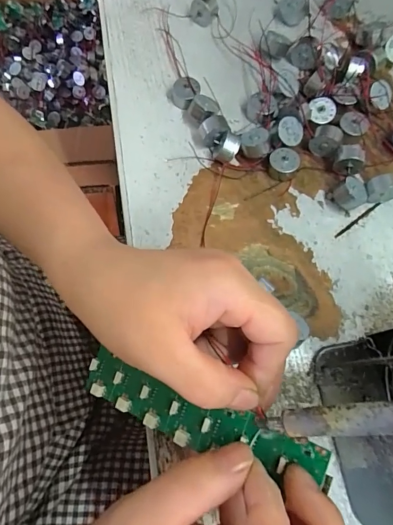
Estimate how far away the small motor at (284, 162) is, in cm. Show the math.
Edge pixels: (283, 147), (283, 181)
Real size ≈ 2.7 cm
Size in pixels = 181 - 147 = 34 px
Focal length ≈ 370 px
Distance from the camera = focal length * real size / size in pixels = 370 * 2.7 / 34 = 29.4 cm
